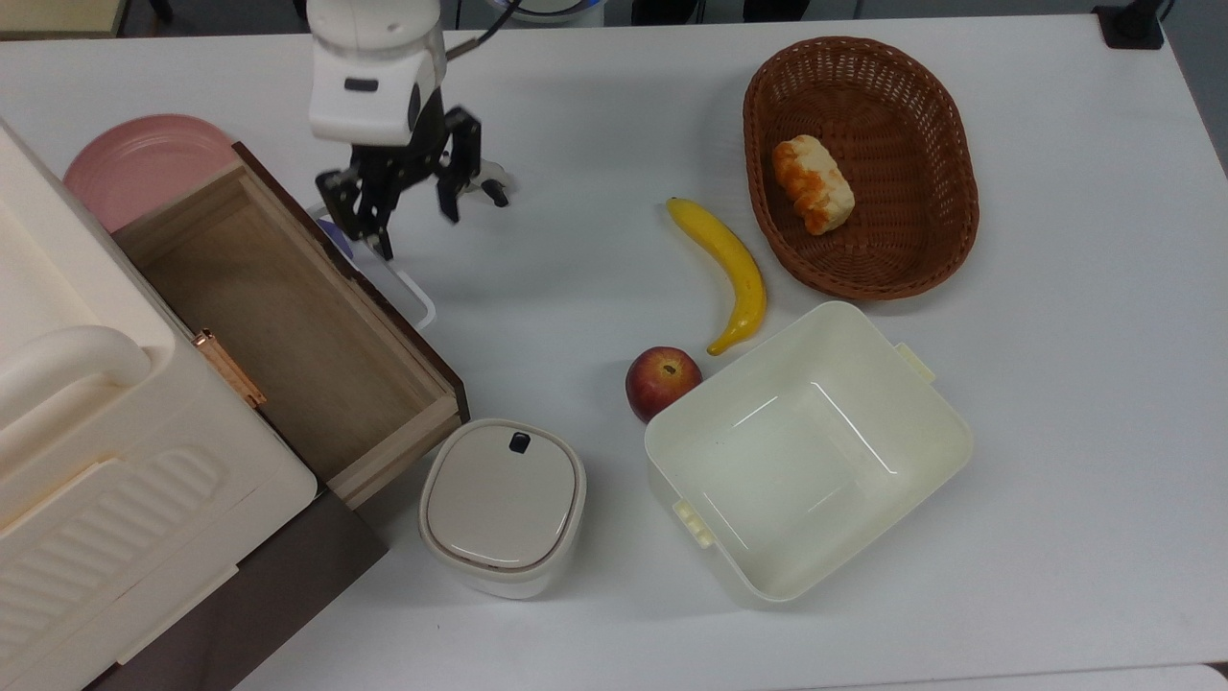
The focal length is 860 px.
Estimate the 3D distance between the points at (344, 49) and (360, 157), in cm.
10.9
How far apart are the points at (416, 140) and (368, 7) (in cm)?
11.7
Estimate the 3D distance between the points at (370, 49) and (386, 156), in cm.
9.9
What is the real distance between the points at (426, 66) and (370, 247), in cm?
20.7
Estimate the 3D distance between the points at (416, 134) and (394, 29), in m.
0.094
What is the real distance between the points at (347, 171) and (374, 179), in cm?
2.1
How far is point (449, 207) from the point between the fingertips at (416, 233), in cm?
3.7
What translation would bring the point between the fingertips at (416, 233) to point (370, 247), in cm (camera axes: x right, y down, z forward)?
-3.3, 1.5, -2.7
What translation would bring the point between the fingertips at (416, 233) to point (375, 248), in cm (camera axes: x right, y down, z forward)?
-2.6, 1.7, -3.6
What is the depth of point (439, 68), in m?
0.599
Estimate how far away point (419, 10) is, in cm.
55.1
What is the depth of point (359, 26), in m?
0.538
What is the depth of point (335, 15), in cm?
53.6
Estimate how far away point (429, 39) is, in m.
0.568
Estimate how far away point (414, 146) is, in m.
0.632
